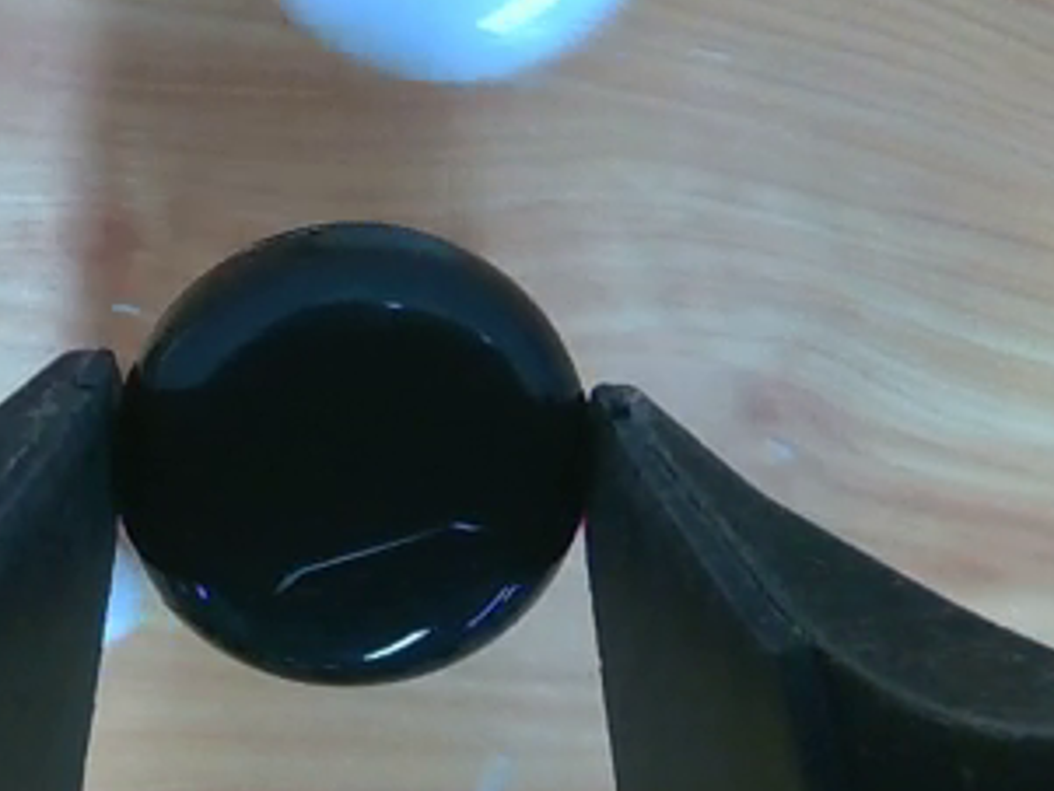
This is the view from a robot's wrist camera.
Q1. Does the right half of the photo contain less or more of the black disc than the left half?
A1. less

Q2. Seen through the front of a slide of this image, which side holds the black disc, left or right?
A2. left

